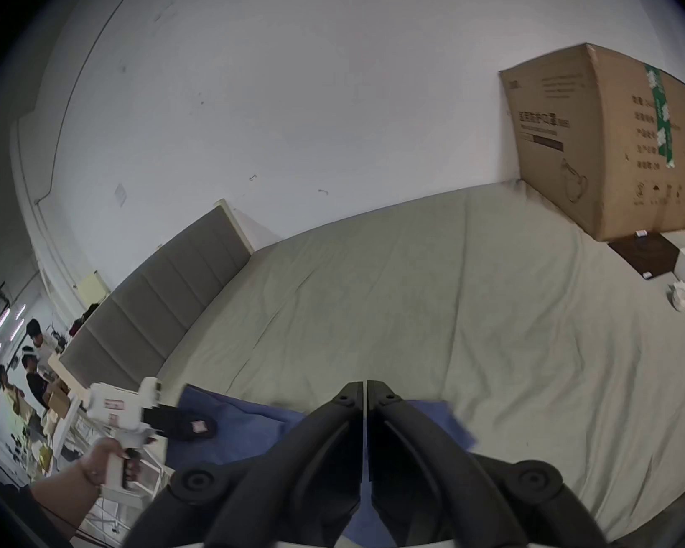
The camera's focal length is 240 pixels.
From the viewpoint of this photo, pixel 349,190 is 109.4 cm away.
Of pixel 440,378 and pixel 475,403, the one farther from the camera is pixel 440,378.
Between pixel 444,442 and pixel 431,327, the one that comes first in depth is pixel 444,442.
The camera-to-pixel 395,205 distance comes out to 104.2 cm.
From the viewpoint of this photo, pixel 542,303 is 32.9 cm away.
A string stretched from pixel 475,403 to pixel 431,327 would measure 16.9 cm.
